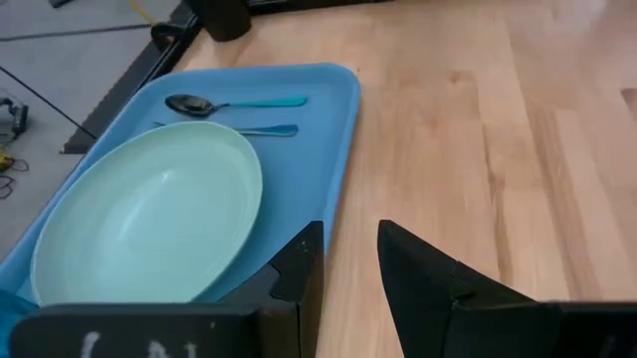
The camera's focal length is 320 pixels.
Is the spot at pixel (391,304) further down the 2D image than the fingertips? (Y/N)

Y.

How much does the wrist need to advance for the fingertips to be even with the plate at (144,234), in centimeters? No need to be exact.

22 centimeters from the fingertips.

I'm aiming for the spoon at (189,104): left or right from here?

My answer: left.

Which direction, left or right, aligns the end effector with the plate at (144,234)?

Going by the photo, left.

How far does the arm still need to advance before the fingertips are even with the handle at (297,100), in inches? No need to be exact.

Still 14 inches.

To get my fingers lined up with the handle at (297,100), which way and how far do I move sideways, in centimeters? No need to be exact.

My estimate is 4 centimeters to the left.

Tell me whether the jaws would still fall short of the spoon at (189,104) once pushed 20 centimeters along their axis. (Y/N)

Y

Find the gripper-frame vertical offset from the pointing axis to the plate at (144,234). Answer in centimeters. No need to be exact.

Shift 12 centimeters down.

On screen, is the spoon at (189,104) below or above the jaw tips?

In the image, the spoon at (189,104) is above the jaw tips.

